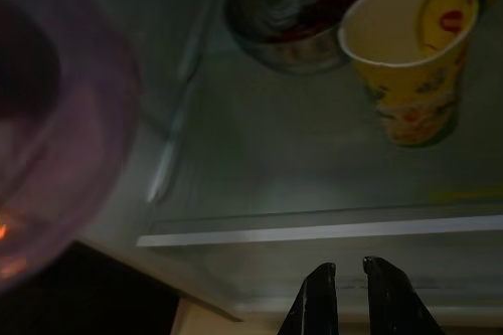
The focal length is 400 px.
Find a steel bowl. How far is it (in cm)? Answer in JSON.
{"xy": [283, 11], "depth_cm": 41.7}
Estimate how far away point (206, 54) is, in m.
0.492
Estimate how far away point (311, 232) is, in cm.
34.3
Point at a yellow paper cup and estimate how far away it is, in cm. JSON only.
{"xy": [403, 34], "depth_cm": 30.6}
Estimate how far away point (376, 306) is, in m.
0.087
